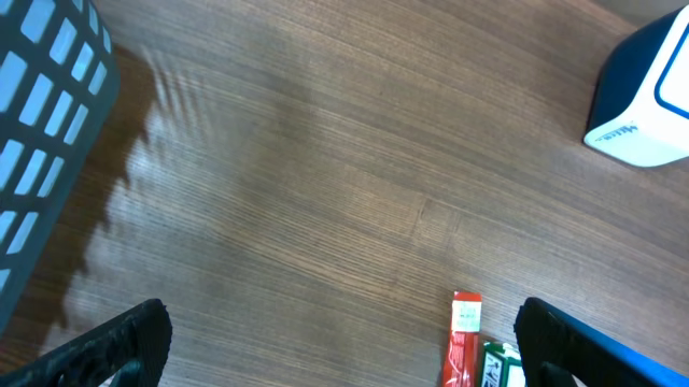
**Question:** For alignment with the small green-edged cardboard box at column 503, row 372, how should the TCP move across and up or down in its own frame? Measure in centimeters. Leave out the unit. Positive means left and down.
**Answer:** -12.5, 17.5

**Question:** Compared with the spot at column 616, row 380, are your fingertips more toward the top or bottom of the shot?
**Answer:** top

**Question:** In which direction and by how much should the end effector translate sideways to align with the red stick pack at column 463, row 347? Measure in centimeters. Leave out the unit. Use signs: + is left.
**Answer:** -10.2

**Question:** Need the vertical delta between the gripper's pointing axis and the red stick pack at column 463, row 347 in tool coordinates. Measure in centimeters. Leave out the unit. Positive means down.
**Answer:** 17.9

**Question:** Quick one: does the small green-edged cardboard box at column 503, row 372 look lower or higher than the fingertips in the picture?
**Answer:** lower

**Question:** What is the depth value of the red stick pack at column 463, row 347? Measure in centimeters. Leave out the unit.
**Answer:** 30.0

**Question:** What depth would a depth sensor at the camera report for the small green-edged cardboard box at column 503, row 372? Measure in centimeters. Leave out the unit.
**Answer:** 27.4

